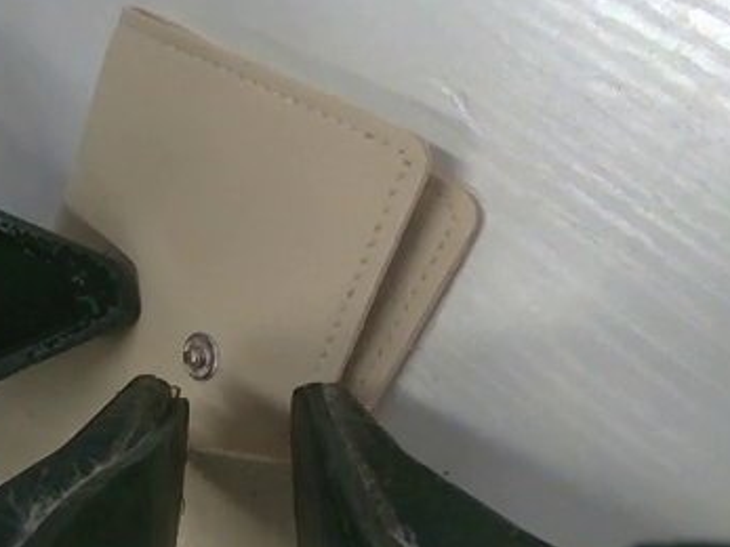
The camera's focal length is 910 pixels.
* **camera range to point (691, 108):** 138 mm.
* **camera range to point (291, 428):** 158 mm.
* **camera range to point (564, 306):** 147 mm.
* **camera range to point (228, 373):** 165 mm.
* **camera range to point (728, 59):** 135 mm.
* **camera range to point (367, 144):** 149 mm.
